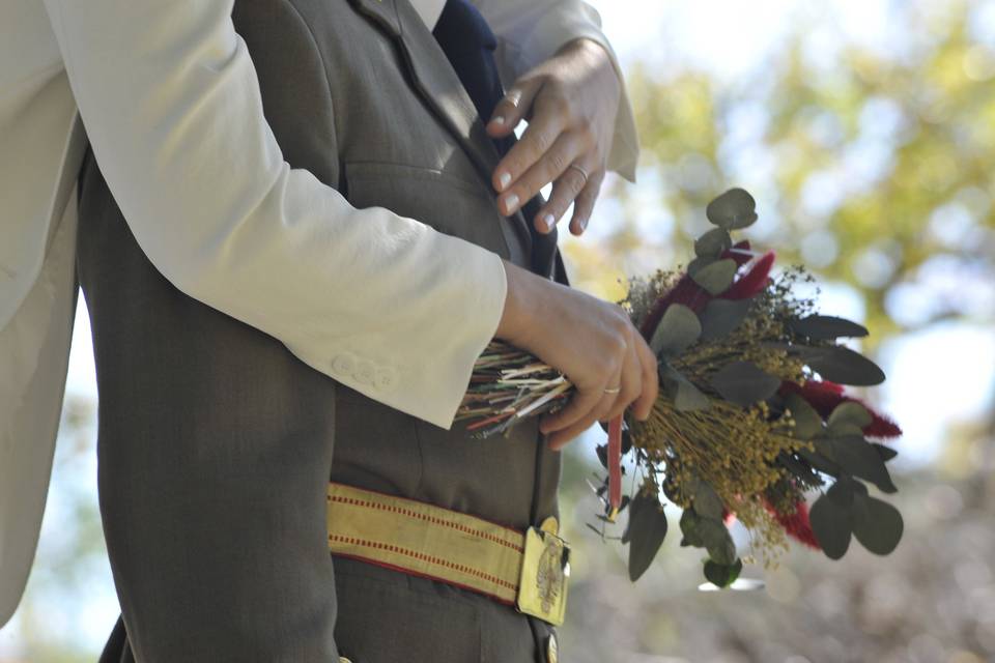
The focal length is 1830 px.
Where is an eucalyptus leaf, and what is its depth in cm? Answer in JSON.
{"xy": [841, 365], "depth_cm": 160.5}
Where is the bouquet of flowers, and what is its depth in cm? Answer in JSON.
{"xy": [728, 412], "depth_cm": 154.8}
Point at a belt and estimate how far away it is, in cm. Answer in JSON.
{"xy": [452, 548], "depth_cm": 135.1}
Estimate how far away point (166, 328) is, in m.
1.254
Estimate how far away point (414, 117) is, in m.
1.394
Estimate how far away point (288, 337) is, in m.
1.265
